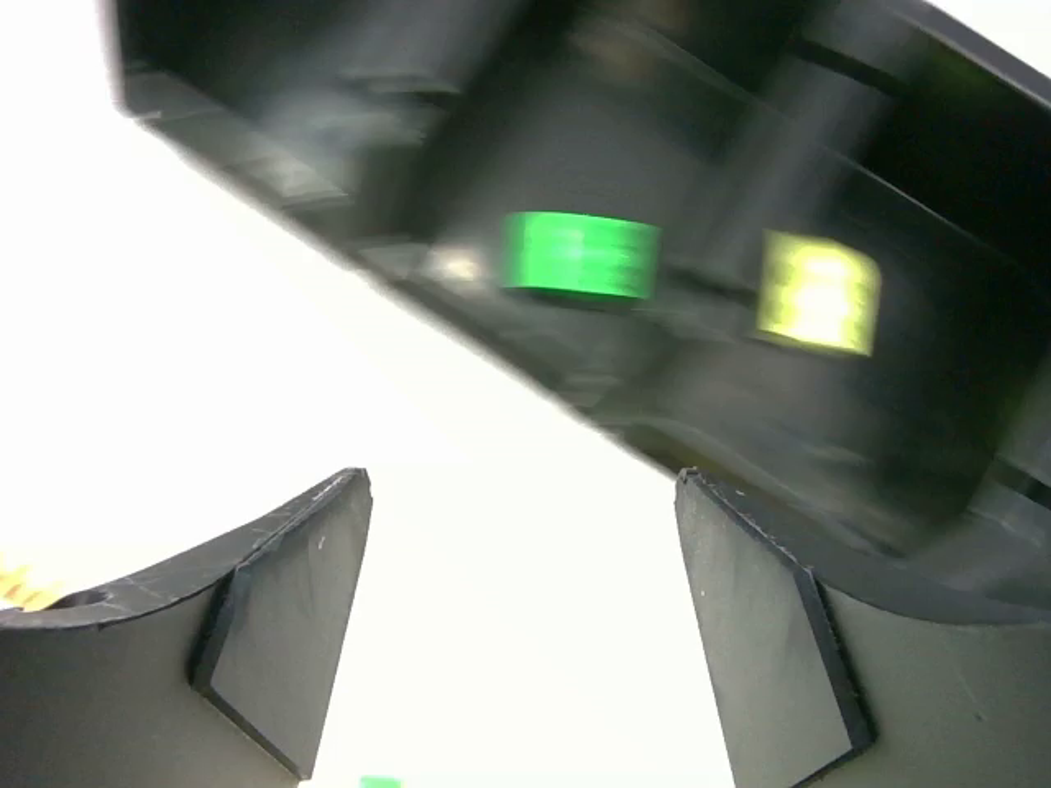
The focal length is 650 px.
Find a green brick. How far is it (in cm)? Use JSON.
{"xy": [578, 256], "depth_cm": 26.6}
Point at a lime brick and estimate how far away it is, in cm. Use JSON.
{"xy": [816, 294], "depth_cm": 27.3}
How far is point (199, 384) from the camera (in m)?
0.281
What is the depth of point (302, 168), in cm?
24.9
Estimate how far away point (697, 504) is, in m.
0.130
